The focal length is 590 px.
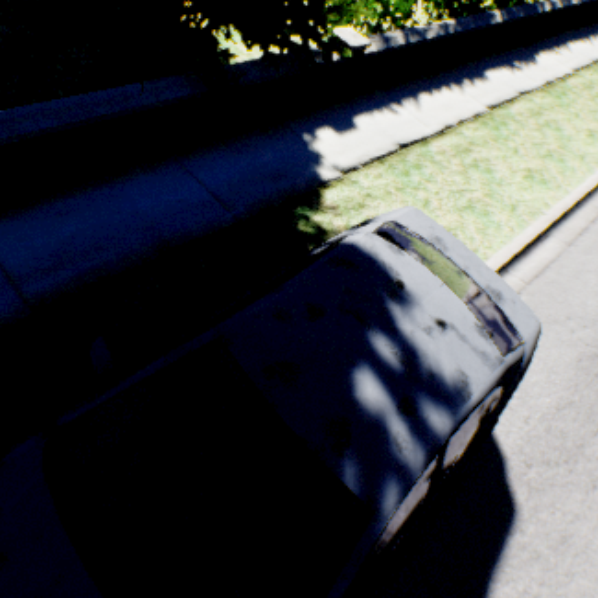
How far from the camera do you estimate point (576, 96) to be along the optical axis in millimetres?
11289

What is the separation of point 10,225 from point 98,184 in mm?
977

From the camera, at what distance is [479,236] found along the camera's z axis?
24.1ft

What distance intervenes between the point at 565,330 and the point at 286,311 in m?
4.62

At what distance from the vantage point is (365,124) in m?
8.19

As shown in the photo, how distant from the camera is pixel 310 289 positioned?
3.74 metres

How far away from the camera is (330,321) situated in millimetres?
3629

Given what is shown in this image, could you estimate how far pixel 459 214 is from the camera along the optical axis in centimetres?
751

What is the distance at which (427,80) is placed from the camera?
31.9 ft

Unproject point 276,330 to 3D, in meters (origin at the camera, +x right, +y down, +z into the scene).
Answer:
(-0.12, 0.15, 3.49)

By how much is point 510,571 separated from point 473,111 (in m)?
7.11

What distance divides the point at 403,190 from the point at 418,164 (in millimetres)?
734

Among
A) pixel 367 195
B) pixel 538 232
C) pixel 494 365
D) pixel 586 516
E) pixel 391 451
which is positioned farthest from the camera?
pixel 538 232

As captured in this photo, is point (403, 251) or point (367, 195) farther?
point (367, 195)

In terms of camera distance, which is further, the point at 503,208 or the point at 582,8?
the point at 582,8

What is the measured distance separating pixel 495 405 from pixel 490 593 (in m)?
1.47

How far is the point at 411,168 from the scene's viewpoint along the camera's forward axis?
7831mm

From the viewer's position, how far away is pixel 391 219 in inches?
201

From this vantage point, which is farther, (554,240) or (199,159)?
(554,240)

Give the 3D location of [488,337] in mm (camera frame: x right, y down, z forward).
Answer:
(1327, 234, 4153)

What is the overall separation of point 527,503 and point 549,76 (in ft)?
30.9

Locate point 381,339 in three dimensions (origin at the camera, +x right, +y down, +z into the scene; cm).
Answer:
(52, 22, 368)

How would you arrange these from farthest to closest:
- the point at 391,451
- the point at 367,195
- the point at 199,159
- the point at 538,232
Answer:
the point at 538,232
the point at 367,195
the point at 199,159
the point at 391,451
